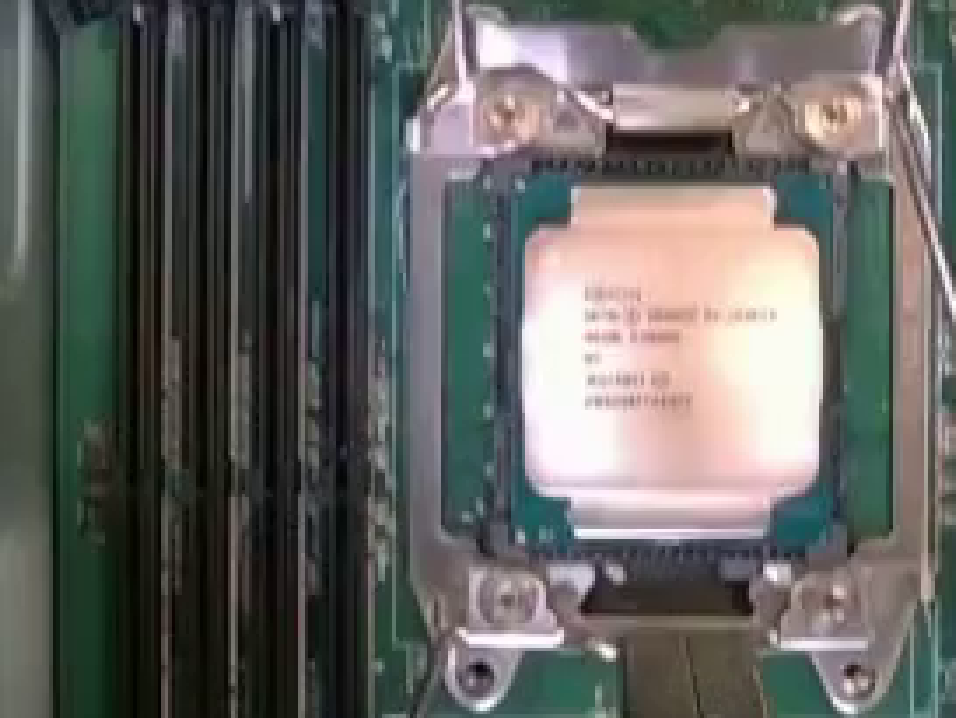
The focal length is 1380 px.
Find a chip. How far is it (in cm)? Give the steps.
Location: (670, 306)
Edge pixels: (672, 183), (672, 537)
Size in pixels = 537 - 183 = 354 px
Actual size: about 5.0 cm
Depth = focal length * actual size / size in pixels = 1380 * 5.0 / 354 = 19.5 cm
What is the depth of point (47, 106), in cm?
20.3
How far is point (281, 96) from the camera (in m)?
0.201
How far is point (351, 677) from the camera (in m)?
0.203
